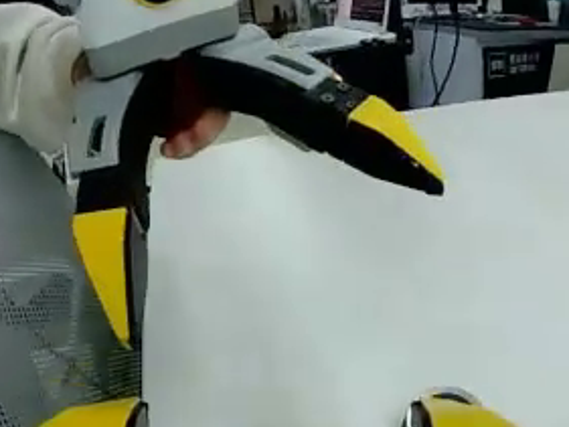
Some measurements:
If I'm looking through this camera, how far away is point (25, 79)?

Approximately 24.3 centimeters.

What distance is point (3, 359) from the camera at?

About 20.0 centimeters.

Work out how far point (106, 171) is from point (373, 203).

Roughly 30.7 centimeters.

